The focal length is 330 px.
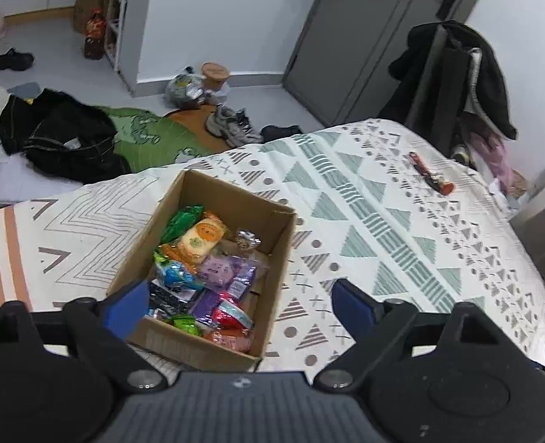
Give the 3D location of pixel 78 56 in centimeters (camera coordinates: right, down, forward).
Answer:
(-105.1, -90.5, 138.9)

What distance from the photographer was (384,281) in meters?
0.52

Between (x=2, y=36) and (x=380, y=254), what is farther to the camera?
(x=2, y=36)

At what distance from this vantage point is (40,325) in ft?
0.24

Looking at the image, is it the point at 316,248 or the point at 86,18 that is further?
the point at 86,18

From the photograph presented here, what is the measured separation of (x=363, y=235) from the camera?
57.7 cm

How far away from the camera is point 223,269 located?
0.37m

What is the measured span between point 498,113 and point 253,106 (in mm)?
1196

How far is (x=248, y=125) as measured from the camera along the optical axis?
1310 millimetres

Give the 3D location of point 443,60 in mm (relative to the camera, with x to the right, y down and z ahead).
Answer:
(541, -478, 814)

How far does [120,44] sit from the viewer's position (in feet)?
4.22

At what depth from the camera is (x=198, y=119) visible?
1361 mm

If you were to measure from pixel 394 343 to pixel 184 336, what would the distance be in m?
0.23

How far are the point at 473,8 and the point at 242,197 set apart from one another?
1.33 meters

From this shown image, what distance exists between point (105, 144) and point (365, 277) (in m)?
0.87

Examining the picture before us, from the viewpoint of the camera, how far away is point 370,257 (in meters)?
0.55

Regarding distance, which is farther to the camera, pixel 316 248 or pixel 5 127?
pixel 5 127

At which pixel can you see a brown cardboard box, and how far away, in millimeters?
[200, 264], 374 millimeters

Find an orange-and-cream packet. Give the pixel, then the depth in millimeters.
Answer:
(200,239), 385 millimeters
